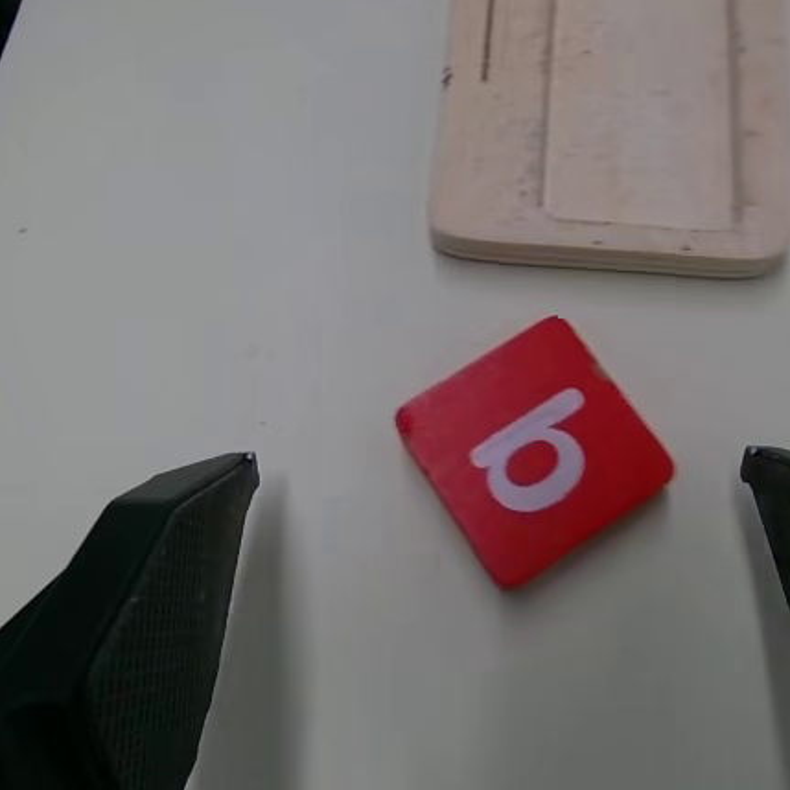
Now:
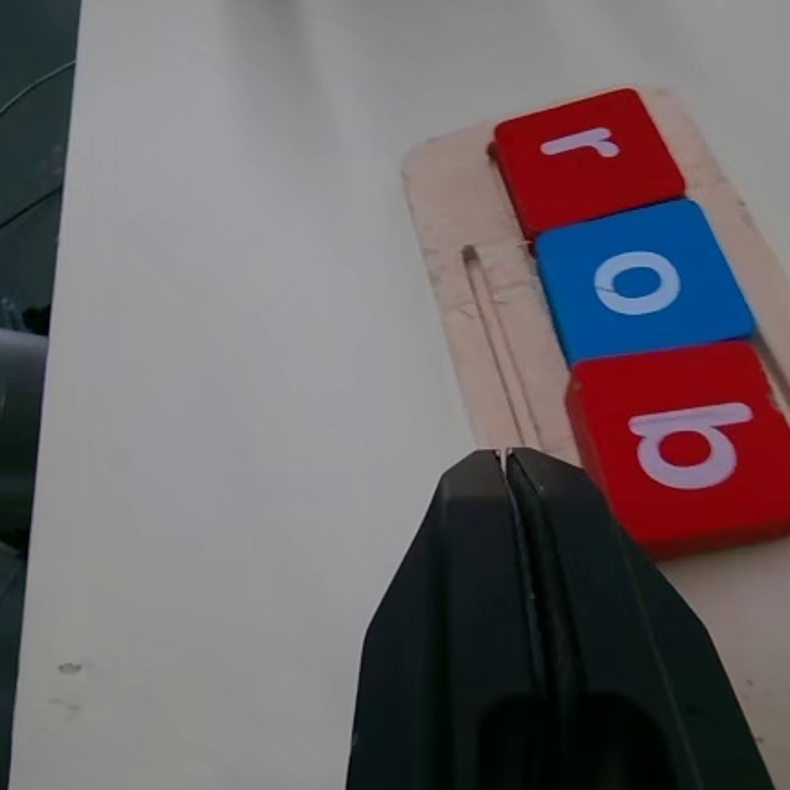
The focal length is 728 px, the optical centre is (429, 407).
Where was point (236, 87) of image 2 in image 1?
out of view
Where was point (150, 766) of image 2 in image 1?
[137, 7]
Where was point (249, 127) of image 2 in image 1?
out of view
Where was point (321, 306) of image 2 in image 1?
out of view
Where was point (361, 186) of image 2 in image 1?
out of view
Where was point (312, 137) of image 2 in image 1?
out of view
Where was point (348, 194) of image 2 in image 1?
out of view
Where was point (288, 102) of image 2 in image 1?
out of view
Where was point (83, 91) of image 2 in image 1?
out of view
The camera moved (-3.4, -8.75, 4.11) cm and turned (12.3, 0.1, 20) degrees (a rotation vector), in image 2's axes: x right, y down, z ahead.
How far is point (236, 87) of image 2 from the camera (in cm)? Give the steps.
In image 1: out of view, so can't triangulate
Depth ≈ 20.9 cm
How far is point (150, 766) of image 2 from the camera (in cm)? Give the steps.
In image 1: (137, 7)
Lens distortion: small
Corrected for the turn = (137, 7) rotated by (-12.3, -0.1, -20) degrees = (72, 300)
Parallax in y = 300 - 766 = -466 px
Pixels from centre = 300 - 407 = -107 px
Depth = (focal length · move down - pixels from centre · move ahead) / parallax = (728 · (-8.75) - (-107) · 4.11) / (-466) = (-6370 - (-439.77)) / (-466) = -5930.23 / (-466) = 12.7 cm
